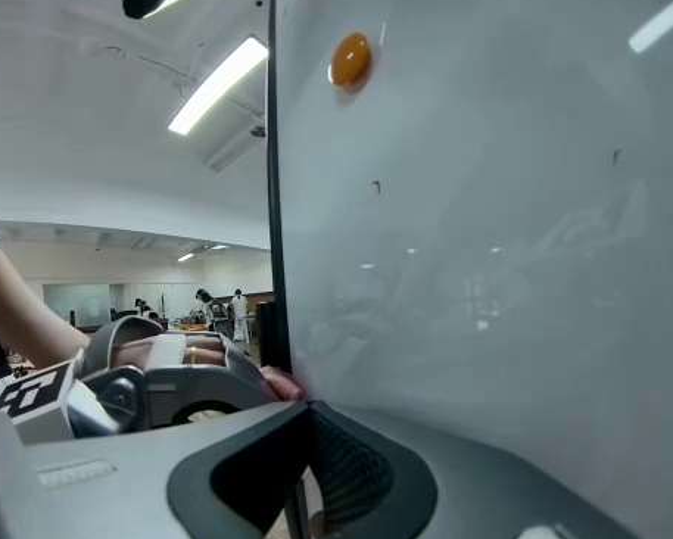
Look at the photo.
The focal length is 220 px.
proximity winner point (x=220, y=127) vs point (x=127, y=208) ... point (x=127, y=208)
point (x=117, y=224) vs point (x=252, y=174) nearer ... point (x=117, y=224)
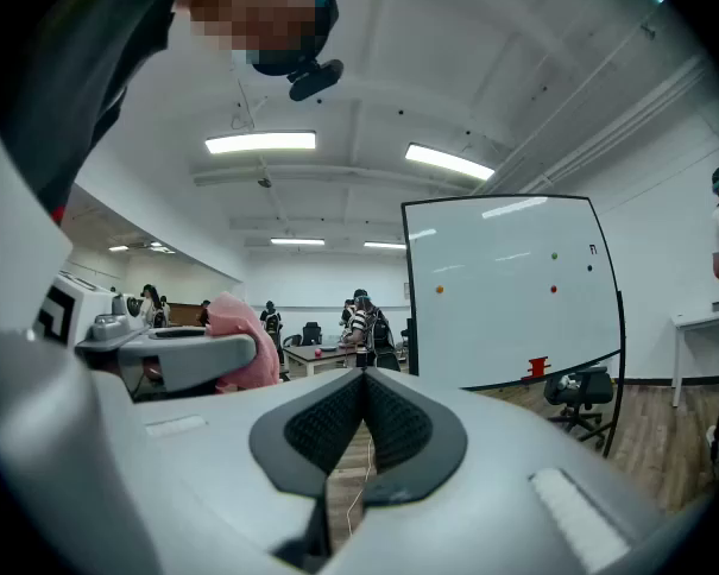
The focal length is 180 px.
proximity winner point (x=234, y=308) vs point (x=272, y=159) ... point (x=234, y=308)
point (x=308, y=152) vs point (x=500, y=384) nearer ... point (x=500, y=384)
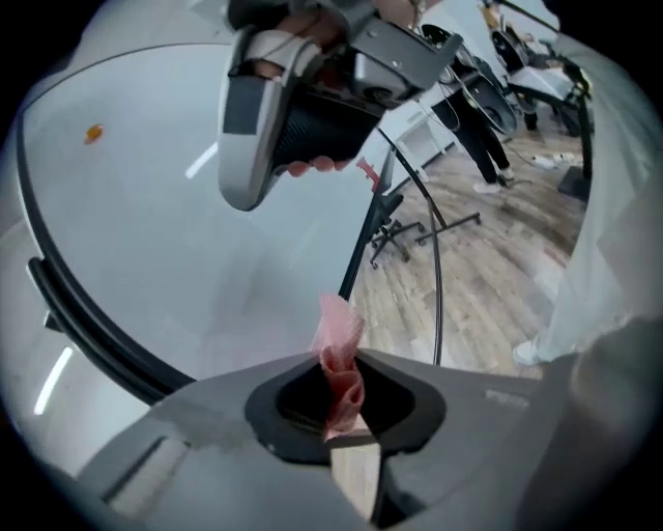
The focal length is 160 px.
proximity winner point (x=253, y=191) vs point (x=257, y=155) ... point (x=257, y=155)
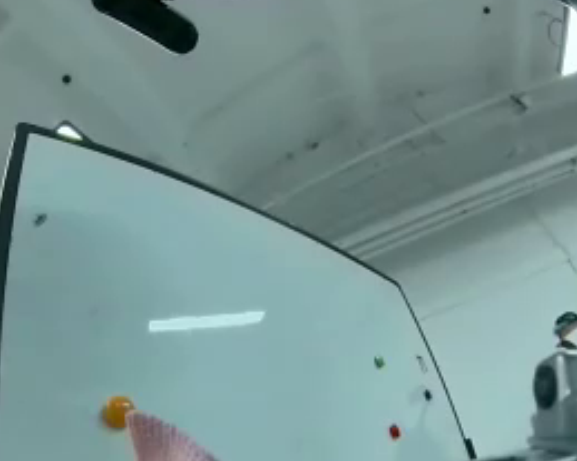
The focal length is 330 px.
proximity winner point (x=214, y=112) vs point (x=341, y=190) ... point (x=214, y=112)
